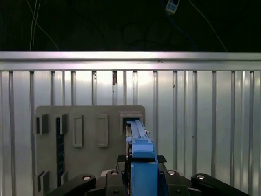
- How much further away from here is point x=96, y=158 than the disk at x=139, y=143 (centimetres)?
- ~17.1 centimeters
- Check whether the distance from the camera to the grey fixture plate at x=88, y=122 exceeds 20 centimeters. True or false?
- true
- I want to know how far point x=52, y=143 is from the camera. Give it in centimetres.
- ~30.5 centimeters
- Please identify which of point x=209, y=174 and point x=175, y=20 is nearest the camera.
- point x=209, y=174
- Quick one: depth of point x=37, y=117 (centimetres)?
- ~28.3 centimeters
